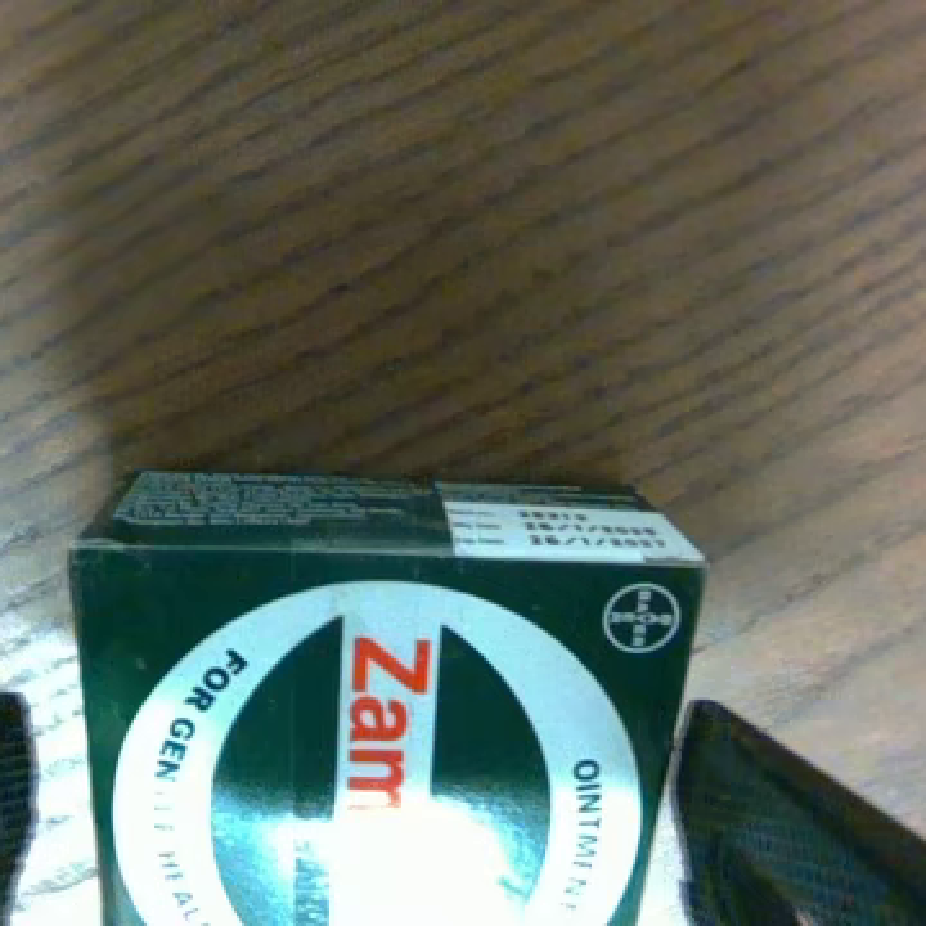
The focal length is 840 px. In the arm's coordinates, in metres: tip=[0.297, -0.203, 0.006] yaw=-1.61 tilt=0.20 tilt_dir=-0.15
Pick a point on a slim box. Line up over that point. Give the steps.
Slim box: at (387, 654)
Spot straight below the gripper: (350, 765)
Error right in the image ~ 0.002 m
Error up in the image ~ 0.021 m
Image right, in the arm's axes = (cos(yaw), sin(yaw)) = (cos(-1.61), sin(-1.61)) = (-0.039, -0.999)
Image up, in the arm's axes = (-sin(yaw), cos(yaw)) = (0.999, -0.039)
Move = error right * image right + error up * image up = 0.002 * (-0.039, -0.999) + 0.021 * (0.999, -0.039) = (0.021, -0.003) m
Goal = tip + move = (0.297, -0.203) + (0.021, -0.003) = (0.318, -0.206) m
Distance to move = sqrt(0.021**2 + (-0.003)**2) = 0.021 m
Lined up before the move (within 0.02 m)? 0.021 >= 0.02, so no
